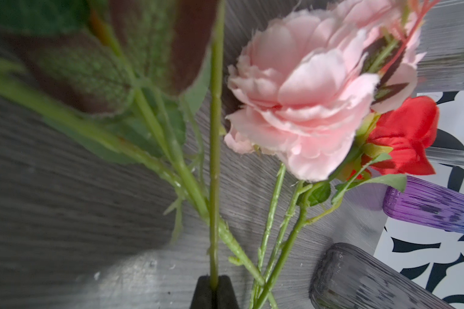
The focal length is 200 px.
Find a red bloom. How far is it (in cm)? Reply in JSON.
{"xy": [405, 130], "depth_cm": 15.6}
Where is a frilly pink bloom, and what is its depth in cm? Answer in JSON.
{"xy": [298, 83], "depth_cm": 7.5}
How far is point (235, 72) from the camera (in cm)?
9.2
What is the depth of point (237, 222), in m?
0.138
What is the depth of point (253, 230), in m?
0.153
